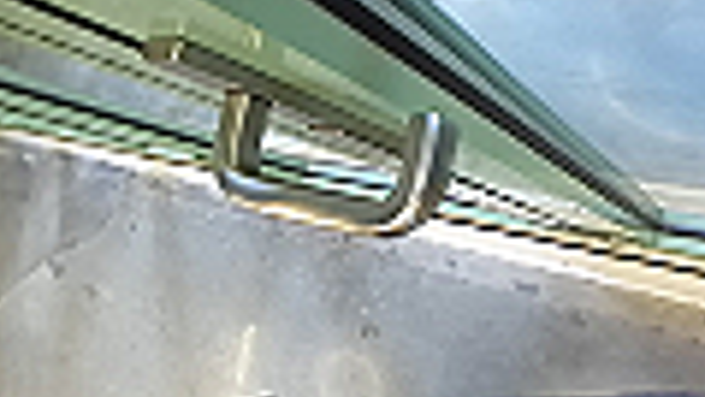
Point [530, 394] lies at roughly 1.16 m from the camera.
For point [530, 388] versus point [376, 263], the deeper object is point [376, 263].
Point [234, 251] appears at a camera distance of 1.83 m.
